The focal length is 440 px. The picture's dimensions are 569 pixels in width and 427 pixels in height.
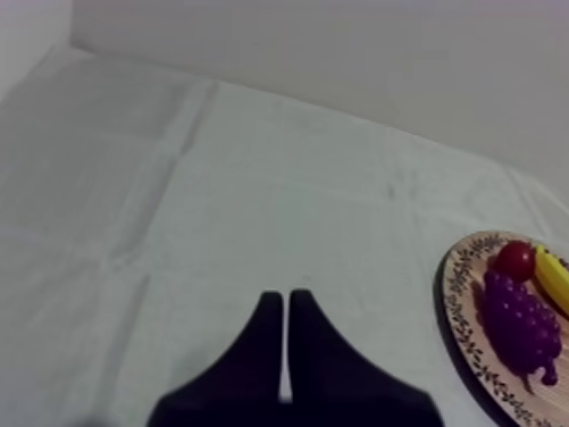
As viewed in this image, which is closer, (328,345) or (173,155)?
(328,345)

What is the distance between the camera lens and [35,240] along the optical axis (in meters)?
0.337

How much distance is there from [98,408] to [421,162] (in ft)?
1.791

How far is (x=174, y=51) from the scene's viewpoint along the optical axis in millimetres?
634

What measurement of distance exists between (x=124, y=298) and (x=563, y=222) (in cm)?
69.4

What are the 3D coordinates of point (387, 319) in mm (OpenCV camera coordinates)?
(94, 96, 384)

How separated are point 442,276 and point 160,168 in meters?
0.320

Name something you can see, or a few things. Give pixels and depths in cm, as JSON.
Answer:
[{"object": "grapes", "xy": [518, 324], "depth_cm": 35.7}]

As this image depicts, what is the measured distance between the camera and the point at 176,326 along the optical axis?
1.043ft

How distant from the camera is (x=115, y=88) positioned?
22.03 inches

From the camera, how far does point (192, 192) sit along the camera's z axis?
0.444 m

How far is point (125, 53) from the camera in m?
0.637

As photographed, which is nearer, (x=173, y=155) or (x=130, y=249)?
(x=130, y=249)

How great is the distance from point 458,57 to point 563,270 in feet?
1.195

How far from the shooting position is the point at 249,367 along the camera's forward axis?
80 millimetres

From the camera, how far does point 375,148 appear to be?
62.5cm

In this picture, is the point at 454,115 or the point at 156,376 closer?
the point at 156,376

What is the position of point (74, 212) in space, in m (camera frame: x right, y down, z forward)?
(-0.194, -0.001, 0.375)
